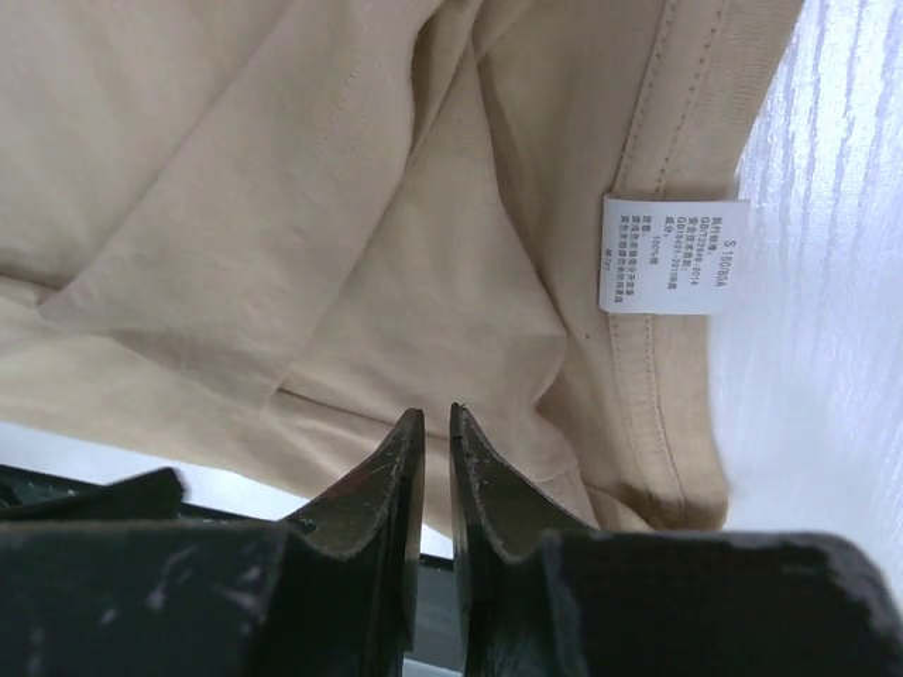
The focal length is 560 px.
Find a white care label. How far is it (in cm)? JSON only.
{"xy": [669, 253], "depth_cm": 13.0}
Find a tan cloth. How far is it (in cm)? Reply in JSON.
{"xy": [297, 222], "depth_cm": 16.1}
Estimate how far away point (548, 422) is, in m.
0.173
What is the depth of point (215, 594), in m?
0.031
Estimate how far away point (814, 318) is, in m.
0.131
